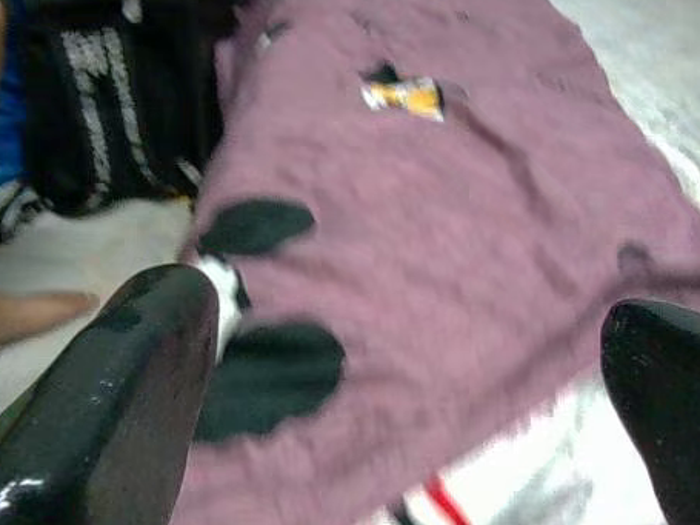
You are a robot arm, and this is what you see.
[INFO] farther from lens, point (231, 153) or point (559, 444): Point (231, 153)
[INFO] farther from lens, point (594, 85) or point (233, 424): Point (594, 85)
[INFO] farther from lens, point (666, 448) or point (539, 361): Point (539, 361)
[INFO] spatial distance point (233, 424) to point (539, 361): 15.7 cm
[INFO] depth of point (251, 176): 53.4 cm
